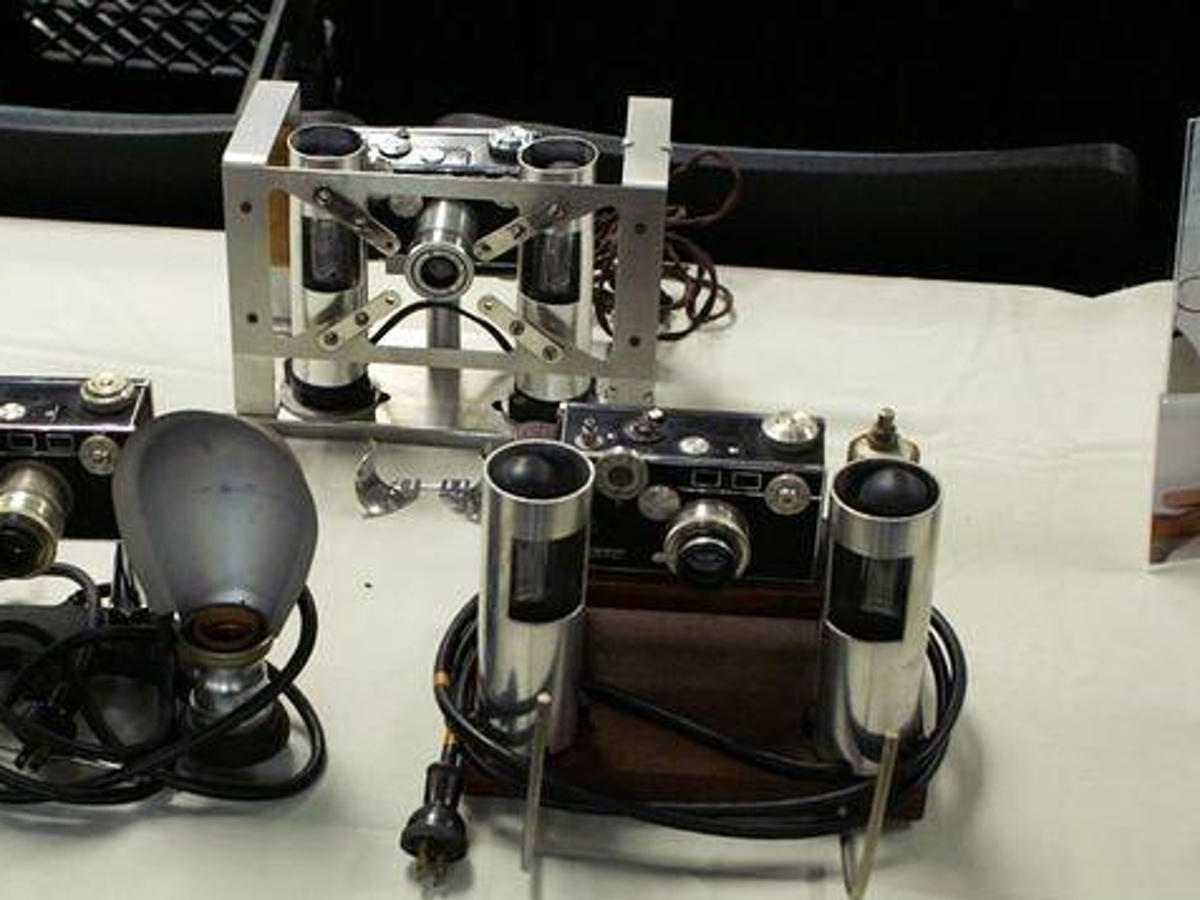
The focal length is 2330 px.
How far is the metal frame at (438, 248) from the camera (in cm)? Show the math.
Opposite edges: (226, 262), (661, 262)
Actual size ≈ 27.3 cm
Apparent size = 661 − 226 = 435 px
Distance from the camera = focal length × actual size ÷ apparent size = 2330 × 27.3 ÷ 435 = 146.2 cm
